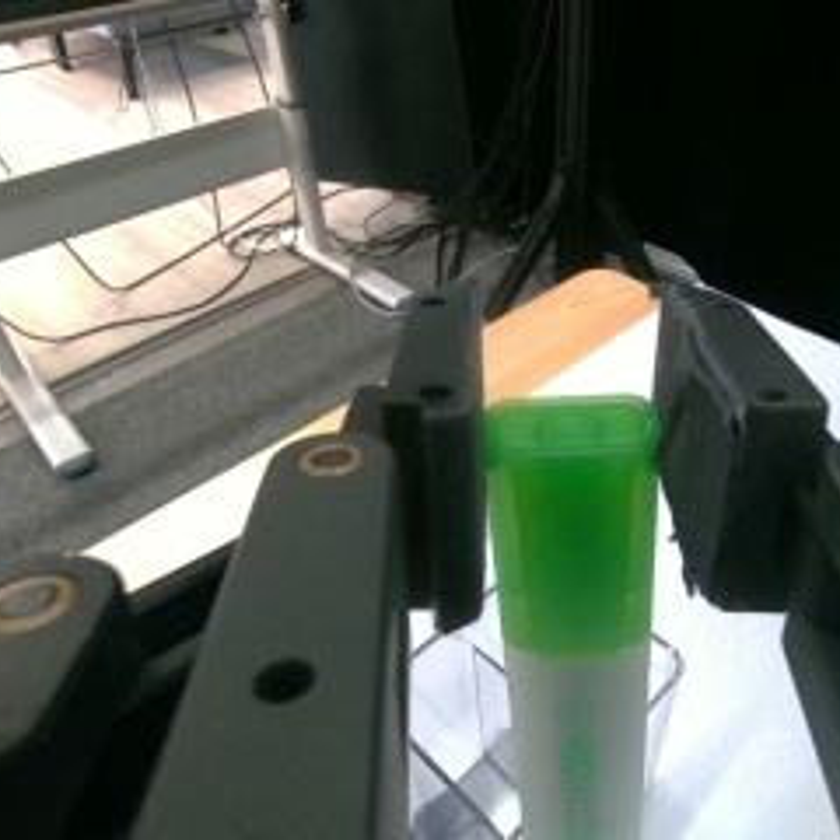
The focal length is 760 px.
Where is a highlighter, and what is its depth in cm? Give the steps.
Location: (572, 579)
Endpoints: (502, 617), (649, 617)
Apparent span = 649 − 502 = 147 px
True span ≈ 2.3 cm
Depth = focal length × true span ÷ apparent span = 760 × 2.3 ÷ 147 = 11.9 cm
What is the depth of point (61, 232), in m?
1.460
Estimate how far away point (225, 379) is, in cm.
157.1
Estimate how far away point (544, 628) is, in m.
0.114
